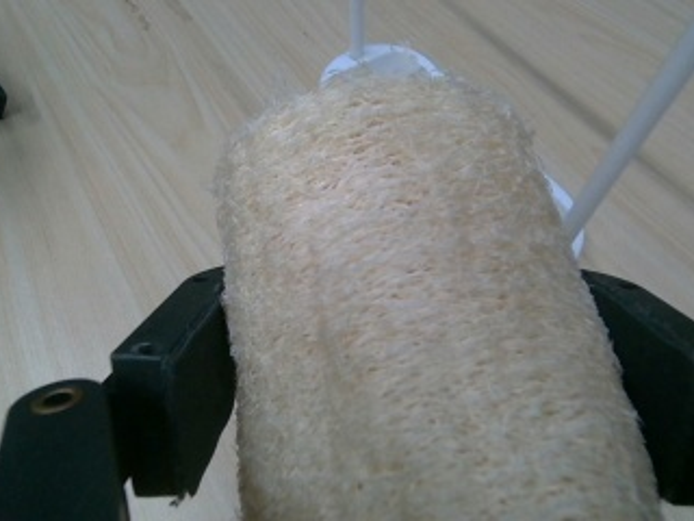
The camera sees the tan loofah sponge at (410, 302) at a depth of 2.4 inches.
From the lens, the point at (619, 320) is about 3.1 inches away.
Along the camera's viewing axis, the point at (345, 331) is 2.4 inches out.
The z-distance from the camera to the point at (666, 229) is 8.7 inches.
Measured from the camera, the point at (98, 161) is 9.9 inches away.
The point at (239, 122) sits 10.3 inches from the camera.
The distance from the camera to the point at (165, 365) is 2.6 inches.
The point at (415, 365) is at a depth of 2.3 inches.
